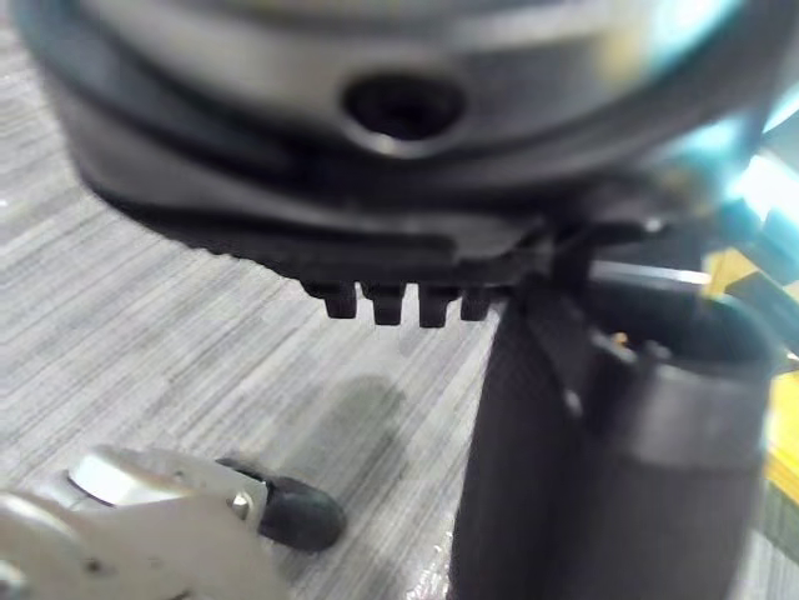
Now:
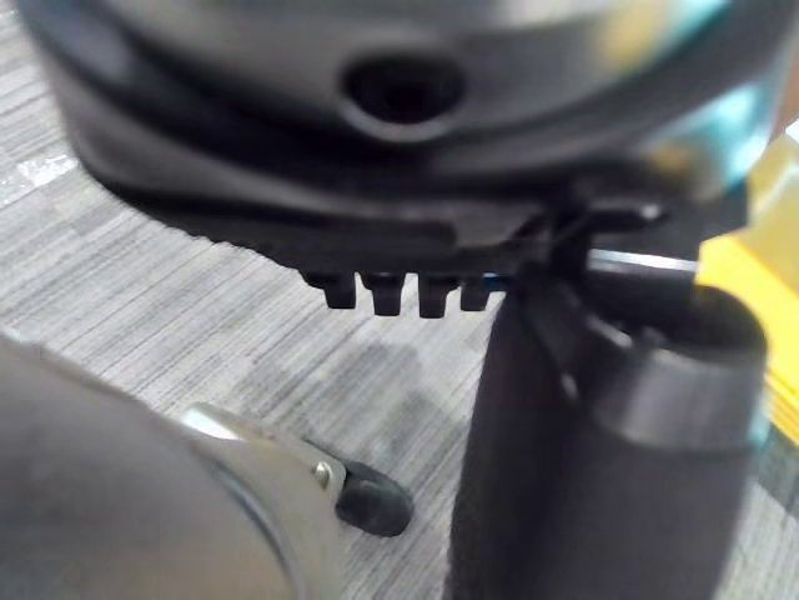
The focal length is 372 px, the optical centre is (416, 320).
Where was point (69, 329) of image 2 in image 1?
out of view
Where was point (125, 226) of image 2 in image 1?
[30, 248]
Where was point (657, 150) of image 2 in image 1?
moved
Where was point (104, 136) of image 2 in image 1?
on the gripper
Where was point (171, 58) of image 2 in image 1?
on the gripper
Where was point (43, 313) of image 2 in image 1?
out of view
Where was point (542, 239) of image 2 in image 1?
on the gripper
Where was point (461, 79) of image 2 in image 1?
on the gripper
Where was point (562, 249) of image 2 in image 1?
on the gripper
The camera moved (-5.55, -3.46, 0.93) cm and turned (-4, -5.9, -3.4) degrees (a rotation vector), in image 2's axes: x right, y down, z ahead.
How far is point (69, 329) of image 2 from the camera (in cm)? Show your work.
In image 1: out of view, so can't triangulate
Depth: about 55.3 cm
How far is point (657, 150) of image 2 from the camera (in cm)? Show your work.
In image 1: it moved, so can't triangulate
Depth: about 4.4 cm
